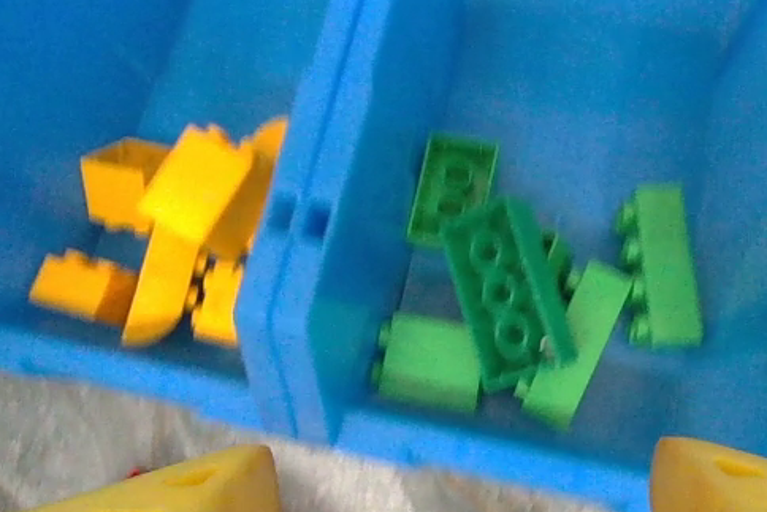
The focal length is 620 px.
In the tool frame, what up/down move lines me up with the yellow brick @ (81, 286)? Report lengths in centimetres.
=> Down 5.8 centimetres
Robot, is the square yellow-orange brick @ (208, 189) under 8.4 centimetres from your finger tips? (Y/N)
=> N
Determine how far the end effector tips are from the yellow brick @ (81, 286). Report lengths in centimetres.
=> Around 23.3 centimetres
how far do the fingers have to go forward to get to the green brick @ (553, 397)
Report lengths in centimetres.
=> Around 11.7 centimetres
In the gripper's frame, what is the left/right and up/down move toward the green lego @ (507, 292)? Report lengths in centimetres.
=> Right 1.8 centimetres and down 4.6 centimetres
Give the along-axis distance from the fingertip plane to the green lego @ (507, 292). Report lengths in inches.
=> Around 5.3 inches
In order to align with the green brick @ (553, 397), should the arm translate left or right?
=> Right
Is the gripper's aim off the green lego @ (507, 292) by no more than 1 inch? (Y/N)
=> N
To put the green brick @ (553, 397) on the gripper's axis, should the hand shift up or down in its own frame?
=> Down
